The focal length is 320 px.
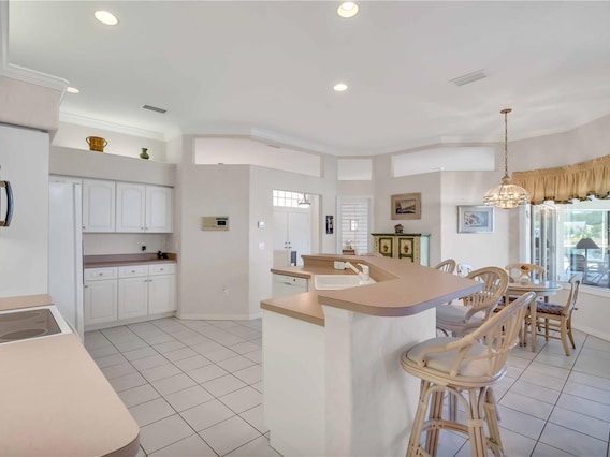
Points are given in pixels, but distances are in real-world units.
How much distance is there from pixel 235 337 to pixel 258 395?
1.49 metres

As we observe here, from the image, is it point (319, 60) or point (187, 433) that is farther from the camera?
point (319, 60)

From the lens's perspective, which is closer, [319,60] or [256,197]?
[319,60]

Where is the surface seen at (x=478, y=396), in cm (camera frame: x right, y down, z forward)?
(83, 80, 152)

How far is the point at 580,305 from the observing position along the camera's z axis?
14.8ft

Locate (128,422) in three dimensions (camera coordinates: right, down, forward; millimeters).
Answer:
(-457, 501, 809)

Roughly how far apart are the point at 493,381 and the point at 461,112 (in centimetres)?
379

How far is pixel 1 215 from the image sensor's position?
2222 mm

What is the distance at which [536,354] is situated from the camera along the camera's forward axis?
11.7ft

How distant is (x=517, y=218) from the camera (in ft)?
17.0

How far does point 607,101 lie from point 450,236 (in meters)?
2.54

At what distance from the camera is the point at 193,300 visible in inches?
188

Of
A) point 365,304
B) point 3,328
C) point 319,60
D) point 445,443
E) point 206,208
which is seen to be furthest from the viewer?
point 206,208

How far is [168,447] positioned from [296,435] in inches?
34.6

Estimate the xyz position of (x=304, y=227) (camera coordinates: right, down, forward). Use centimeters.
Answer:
(-2, -1, 715)

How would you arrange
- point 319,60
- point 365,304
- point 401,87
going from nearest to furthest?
1. point 365,304
2. point 319,60
3. point 401,87

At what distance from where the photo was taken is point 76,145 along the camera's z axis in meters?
4.45

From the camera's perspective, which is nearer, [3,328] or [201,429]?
[3,328]

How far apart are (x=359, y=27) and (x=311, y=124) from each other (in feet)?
7.55

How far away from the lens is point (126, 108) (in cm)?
415

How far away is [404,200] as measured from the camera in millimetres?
5811

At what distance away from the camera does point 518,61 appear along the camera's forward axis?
3001 millimetres

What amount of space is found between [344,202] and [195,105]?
333 centimetres
